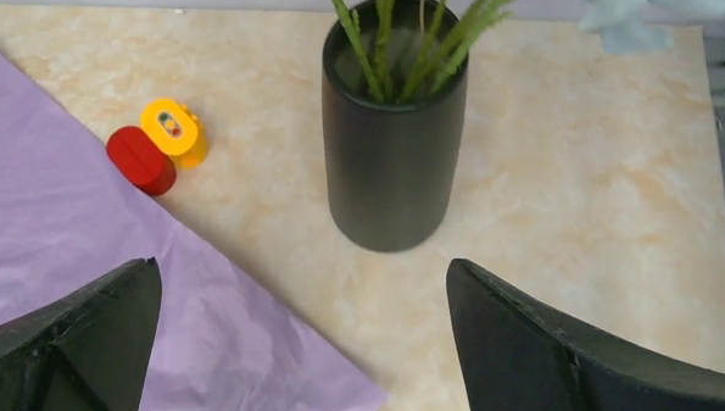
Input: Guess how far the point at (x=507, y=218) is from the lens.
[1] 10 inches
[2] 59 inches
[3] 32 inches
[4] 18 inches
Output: 4
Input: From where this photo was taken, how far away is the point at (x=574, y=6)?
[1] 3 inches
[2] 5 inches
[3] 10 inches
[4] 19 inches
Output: 4
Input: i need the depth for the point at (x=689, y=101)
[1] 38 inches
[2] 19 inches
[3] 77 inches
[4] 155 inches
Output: 2
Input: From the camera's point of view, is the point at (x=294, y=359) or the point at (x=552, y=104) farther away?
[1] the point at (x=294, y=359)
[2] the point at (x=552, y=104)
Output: 2
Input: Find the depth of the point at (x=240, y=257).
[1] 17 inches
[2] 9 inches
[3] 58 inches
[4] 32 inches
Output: 1
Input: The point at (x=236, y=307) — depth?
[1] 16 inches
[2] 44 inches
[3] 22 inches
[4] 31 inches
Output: 1
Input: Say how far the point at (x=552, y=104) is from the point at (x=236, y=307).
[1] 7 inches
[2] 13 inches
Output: 2
